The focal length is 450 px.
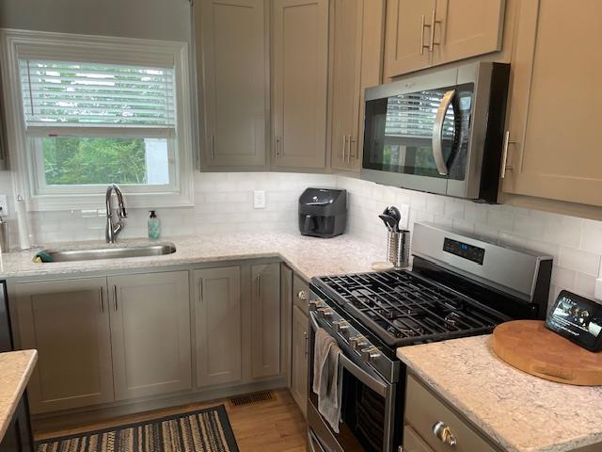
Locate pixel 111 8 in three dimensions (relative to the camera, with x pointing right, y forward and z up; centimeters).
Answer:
(-111, 265, 128)

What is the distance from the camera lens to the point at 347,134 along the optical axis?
239 cm

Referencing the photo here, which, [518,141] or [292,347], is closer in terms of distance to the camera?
[518,141]

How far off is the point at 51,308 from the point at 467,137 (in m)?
2.11

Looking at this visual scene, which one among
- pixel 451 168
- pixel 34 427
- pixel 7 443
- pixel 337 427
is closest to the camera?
pixel 7 443

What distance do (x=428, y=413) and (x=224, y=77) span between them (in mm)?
2101

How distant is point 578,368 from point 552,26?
35.2 inches

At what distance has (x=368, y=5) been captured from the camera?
212 centimetres

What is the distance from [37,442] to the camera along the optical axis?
2.34 meters

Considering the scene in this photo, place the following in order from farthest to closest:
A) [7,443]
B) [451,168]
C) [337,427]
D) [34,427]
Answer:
[34,427] > [337,427] > [451,168] > [7,443]

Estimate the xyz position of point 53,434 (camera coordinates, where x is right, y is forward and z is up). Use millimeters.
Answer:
(-1325, 2414, -1114)

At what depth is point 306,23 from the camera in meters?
2.55

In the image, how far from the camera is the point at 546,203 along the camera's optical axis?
1.26m

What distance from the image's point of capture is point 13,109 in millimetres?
2586

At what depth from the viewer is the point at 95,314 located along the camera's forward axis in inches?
92.9

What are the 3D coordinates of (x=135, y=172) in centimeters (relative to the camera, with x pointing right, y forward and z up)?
(-106, 290, 34)

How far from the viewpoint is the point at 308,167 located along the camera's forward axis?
2.69 metres

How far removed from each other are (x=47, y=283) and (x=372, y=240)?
5.95 feet

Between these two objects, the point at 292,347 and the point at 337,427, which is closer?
the point at 337,427

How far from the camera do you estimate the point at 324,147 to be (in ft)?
8.59

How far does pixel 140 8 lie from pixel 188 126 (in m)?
0.73

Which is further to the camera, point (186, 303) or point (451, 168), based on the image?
point (186, 303)

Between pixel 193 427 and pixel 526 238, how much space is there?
6.34ft
